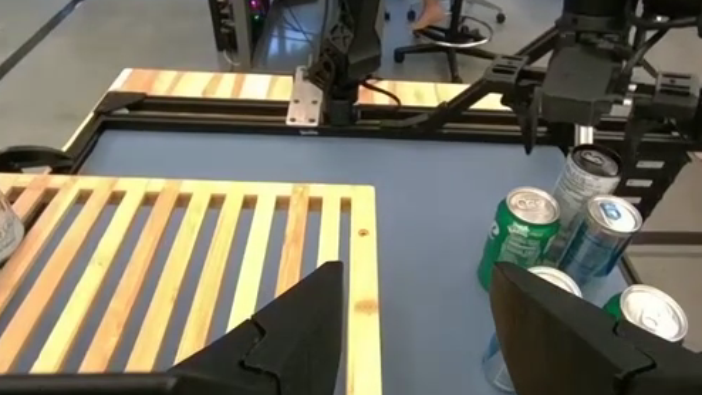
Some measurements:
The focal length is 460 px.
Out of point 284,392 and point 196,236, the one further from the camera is point 196,236.
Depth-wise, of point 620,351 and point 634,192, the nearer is point 620,351.
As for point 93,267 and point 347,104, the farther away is point 347,104.
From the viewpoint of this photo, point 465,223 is 63.6 centimetres away.
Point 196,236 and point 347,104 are 43.0 centimetres apart.
